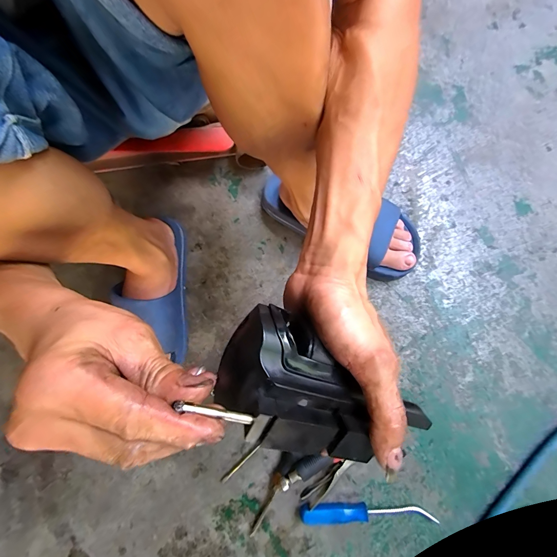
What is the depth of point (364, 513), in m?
0.436
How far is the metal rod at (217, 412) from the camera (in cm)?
16.0
